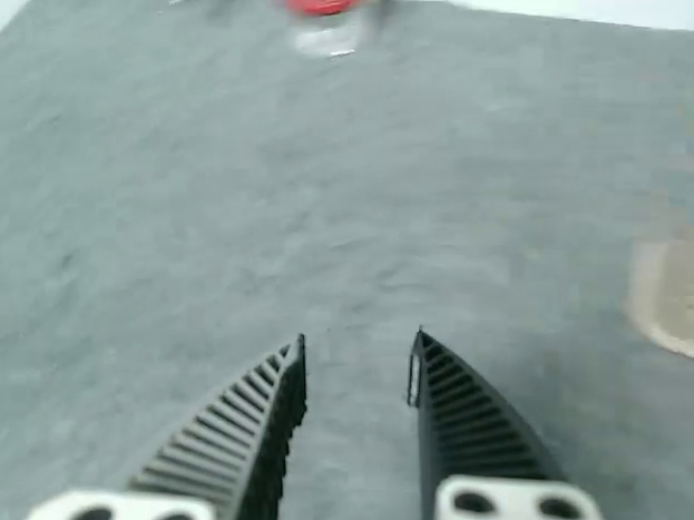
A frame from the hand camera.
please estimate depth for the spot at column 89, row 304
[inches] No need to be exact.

11 in.

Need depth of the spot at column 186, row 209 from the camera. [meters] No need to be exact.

0.32 m.

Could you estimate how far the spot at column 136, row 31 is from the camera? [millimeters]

425 mm.

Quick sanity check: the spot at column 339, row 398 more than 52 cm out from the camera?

No.

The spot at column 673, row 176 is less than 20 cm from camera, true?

No.

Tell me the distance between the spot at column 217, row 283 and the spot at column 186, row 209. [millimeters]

61 mm.

